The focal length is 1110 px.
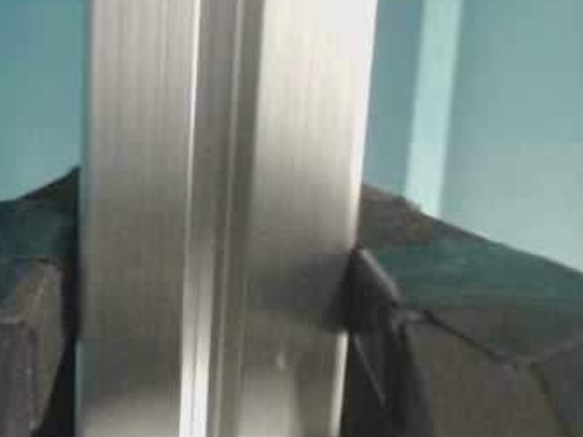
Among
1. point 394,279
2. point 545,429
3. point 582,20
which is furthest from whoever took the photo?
point 582,20

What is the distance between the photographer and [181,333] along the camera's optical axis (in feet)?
0.391

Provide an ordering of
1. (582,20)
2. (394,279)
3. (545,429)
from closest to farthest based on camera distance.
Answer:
(545,429), (394,279), (582,20)

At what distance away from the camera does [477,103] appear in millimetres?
385

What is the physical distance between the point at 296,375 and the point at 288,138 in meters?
0.026

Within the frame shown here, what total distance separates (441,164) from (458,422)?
319 millimetres

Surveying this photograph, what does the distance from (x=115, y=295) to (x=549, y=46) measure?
0.292 metres

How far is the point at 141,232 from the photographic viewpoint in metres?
0.115

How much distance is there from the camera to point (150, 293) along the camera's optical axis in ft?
0.384

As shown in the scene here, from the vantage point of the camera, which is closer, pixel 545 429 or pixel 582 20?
pixel 545 429

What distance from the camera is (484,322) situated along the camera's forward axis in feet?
0.293

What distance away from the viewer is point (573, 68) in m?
0.382

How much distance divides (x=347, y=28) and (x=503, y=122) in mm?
283

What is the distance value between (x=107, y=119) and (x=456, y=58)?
282 mm

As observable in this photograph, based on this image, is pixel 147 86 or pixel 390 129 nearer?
pixel 147 86

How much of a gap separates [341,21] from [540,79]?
284mm

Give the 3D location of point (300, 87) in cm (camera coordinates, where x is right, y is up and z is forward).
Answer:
(0.1, 1.3, 11.3)

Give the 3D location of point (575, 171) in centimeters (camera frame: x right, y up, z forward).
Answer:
(9.9, 1.7, 39.3)

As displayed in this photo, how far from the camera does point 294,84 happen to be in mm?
113

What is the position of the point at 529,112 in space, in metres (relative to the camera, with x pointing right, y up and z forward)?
(0.082, 0.037, 0.386)

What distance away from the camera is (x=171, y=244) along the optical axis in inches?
4.58

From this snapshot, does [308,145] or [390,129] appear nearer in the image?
[308,145]

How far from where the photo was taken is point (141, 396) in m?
0.120
